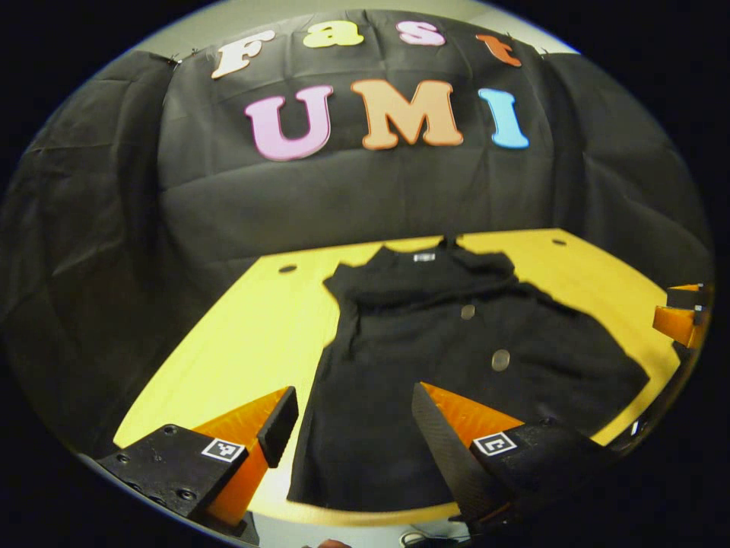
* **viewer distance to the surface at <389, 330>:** 32.6 cm
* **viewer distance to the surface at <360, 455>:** 15.8 cm
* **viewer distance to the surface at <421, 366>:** 25.7 cm
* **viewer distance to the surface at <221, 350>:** 31.6 cm
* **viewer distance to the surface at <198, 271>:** 81.6 cm
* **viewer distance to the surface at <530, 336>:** 25.1 cm
